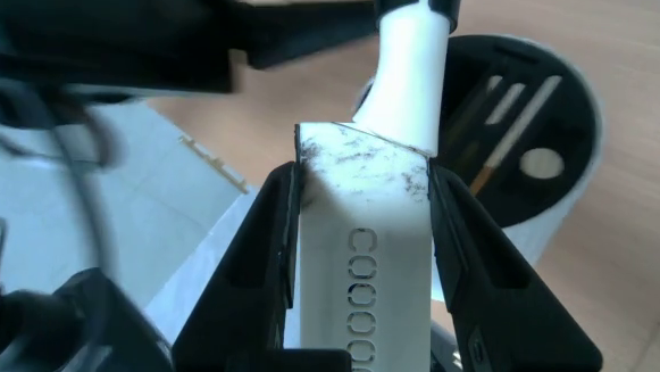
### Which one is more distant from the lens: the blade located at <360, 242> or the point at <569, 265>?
the point at <569, 265>

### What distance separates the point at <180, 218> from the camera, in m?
1.637 m

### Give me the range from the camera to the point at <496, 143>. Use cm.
23.7 cm

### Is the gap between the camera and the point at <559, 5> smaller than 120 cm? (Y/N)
Y

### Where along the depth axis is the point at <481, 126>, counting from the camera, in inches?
9.6 in

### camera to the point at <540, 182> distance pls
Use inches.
8.7 in

